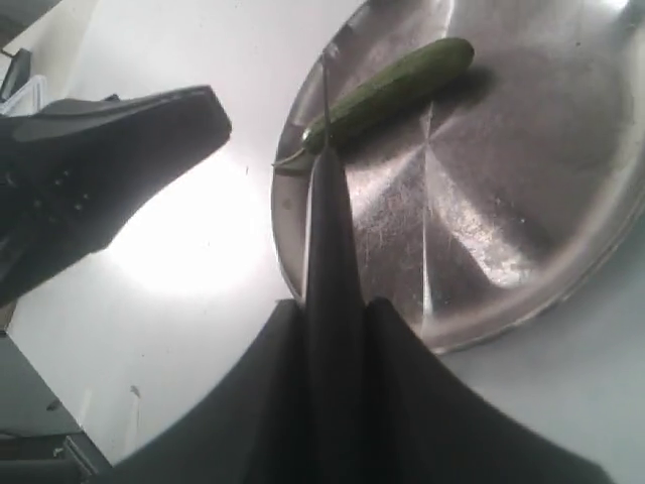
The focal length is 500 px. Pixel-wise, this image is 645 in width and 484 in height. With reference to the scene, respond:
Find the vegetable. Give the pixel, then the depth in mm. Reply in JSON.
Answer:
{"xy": [398, 85], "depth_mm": 324}

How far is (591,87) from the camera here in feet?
0.865

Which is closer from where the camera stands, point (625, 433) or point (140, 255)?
point (625, 433)

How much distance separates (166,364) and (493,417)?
450mm

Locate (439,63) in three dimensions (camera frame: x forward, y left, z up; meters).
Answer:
(0.305, -0.072, 0.096)

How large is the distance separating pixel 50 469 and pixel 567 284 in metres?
0.506

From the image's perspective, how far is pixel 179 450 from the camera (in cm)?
6.7

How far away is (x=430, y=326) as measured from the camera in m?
0.283

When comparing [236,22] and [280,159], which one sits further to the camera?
[236,22]

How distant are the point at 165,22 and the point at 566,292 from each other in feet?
2.433

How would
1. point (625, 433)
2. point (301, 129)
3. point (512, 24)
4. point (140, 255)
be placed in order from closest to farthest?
point (625, 433) < point (512, 24) < point (301, 129) < point (140, 255)

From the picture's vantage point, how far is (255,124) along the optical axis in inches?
19.48

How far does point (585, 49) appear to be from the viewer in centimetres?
27.3

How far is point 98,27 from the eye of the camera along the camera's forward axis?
1093 mm

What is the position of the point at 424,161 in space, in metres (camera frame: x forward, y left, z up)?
(0.322, -0.067, 0.038)

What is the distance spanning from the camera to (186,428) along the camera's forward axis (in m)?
0.072

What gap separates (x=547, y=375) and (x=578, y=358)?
16mm

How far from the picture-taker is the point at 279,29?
520mm
